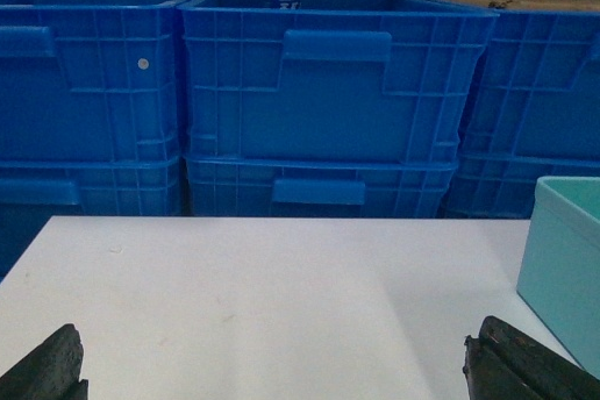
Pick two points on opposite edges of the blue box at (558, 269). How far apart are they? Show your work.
Actual size ≈ 13.0 cm
Edge pixels: (558, 177), (558, 341)
Size in the image = 341 - 177 = 164 px
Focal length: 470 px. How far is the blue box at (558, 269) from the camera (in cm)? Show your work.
Depth = focal length * actual size / size in the image = 470 * 13.0 / 164 = 37.3 cm
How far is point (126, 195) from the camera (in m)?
0.531
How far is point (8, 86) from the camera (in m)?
0.466
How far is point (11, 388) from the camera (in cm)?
7.8
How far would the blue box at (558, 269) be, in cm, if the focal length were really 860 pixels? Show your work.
Depth = focal length * actual size / size in the image = 860 * 13.0 / 164 = 68.2 cm
